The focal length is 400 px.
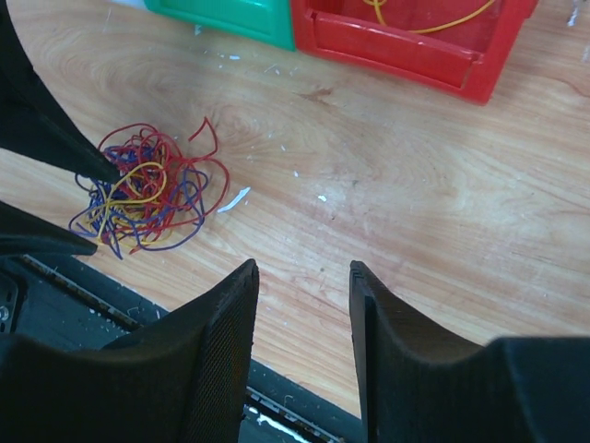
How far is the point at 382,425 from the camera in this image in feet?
0.232

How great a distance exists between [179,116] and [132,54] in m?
0.071

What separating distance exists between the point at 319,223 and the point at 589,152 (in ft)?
0.556

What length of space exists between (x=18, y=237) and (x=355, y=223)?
0.188m

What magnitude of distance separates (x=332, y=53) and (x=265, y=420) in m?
0.271

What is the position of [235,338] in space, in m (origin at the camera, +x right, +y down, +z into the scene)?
(-0.015, 0.030, 0.104)

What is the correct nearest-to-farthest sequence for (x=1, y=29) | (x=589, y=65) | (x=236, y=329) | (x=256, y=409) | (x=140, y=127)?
(x=236, y=329), (x=1, y=29), (x=589, y=65), (x=256, y=409), (x=140, y=127)

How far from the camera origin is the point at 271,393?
31.4 cm

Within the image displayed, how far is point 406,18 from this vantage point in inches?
9.60

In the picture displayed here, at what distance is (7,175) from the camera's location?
0.409 m

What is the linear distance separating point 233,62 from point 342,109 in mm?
94

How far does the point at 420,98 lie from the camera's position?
247 mm

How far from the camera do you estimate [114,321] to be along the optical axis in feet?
1.217

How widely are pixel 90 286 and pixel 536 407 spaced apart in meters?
0.414

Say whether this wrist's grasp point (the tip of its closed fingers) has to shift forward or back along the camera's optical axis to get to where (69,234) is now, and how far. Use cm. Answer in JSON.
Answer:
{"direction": "forward", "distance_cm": 6.8}

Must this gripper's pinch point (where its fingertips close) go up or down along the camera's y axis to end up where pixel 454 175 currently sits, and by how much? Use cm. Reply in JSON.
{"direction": "up", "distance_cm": 4.7}

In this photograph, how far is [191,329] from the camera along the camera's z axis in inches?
3.27

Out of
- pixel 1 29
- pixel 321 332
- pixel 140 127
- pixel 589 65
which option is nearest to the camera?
pixel 1 29

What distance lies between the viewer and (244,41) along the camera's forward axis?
0.964 feet

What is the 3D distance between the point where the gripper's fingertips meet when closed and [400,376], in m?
0.095

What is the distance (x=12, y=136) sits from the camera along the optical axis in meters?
0.218

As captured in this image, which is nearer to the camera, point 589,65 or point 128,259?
point 589,65

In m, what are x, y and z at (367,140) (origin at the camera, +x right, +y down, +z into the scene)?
(0.049, -0.054, 0.263)

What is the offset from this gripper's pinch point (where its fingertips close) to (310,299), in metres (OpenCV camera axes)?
(0.007, 0.038, 0.139)

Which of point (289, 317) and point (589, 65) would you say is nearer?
point (589, 65)

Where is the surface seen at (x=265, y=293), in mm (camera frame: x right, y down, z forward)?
(-21, 54, 302)

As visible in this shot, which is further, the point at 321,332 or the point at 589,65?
the point at 321,332
